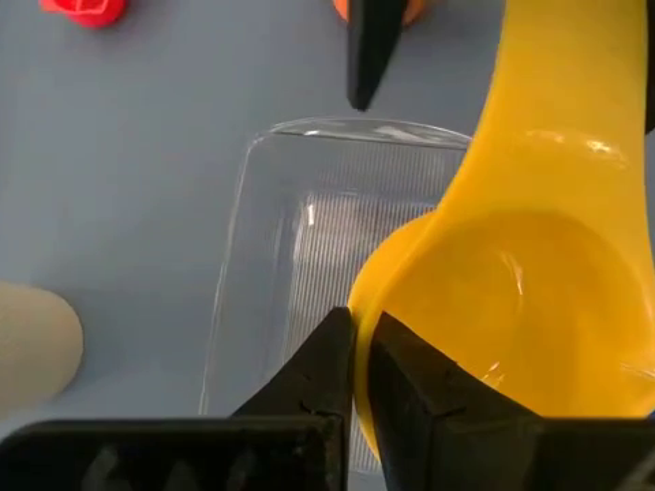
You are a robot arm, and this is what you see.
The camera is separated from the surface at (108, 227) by 0.36 metres.
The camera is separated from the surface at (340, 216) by 0.34 metres.
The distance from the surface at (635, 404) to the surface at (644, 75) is 0.07 metres.
